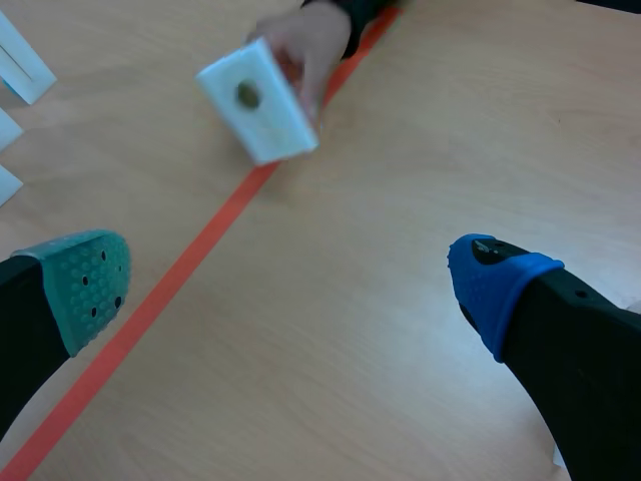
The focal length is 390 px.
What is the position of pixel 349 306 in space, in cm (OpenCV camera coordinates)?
(1.8, 5.4, 31.3)

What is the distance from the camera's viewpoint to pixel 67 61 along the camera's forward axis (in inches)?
19.15

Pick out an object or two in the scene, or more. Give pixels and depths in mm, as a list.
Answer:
- block [258,100]: 292 mm

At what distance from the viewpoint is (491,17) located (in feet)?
1.523

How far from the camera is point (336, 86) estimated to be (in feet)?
1.404

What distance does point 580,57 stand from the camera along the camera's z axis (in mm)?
422

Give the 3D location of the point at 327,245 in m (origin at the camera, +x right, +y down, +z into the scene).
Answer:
(0.000, 0.005, 0.339)

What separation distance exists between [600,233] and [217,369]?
33.0 cm

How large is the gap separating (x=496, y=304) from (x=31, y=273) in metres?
0.102

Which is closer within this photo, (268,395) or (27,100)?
(268,395)

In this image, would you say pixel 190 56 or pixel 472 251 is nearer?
pixel 472 251

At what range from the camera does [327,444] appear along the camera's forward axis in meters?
0.268

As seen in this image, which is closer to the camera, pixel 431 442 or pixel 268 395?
pixel 431 442

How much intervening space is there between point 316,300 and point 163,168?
8.31 inches

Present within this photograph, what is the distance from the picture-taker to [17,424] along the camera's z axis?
28.8 cm

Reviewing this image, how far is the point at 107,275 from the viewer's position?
0.330 ft

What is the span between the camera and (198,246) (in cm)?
34.8
